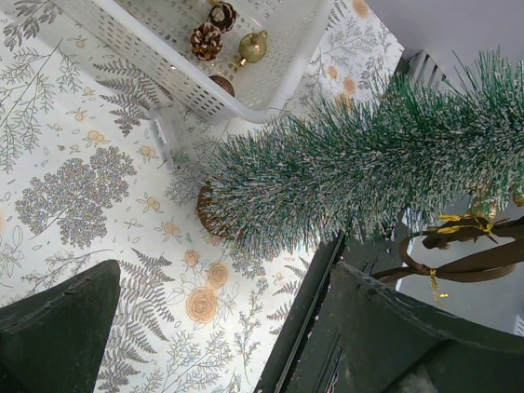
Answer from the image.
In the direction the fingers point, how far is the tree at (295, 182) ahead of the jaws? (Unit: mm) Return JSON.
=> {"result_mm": 141}
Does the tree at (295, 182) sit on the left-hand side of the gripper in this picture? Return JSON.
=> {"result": false}
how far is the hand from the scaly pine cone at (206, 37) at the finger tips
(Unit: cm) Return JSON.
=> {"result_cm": 38.2}
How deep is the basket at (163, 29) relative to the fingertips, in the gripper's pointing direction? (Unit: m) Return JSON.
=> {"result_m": 0.407}
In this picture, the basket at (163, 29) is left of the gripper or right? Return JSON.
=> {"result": "left"}
